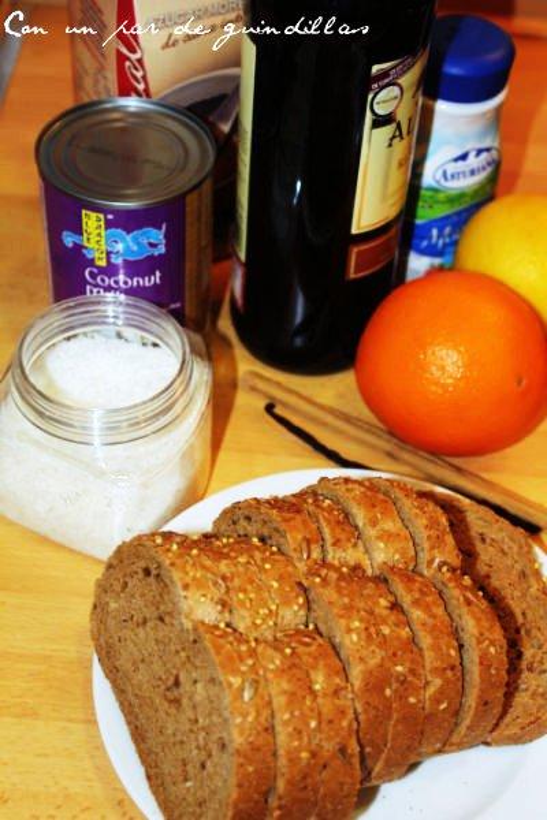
Quick check: width of the blue plastic cap at (468,59)? Use mm.
=> 41 mm
Guess how far the tin can in background at (129,204) is from the lens. Use mm.
=> 753 mm
If you measured from the camera, would the sliced bread at (185,693) or the white bottle at (456,138) be closer?
=> The sliced bread
Width of the tin can in background at (129,204) please. Use mm.
=> 72 mm
